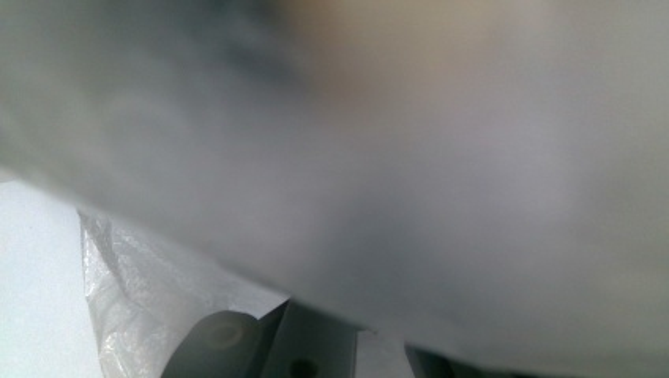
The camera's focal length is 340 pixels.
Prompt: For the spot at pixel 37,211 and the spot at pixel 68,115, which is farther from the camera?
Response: The spot at pixel 37,211.

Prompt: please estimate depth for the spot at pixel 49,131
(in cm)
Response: 9.6 cm.

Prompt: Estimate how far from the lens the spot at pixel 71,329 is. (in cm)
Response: 13.3 cm.

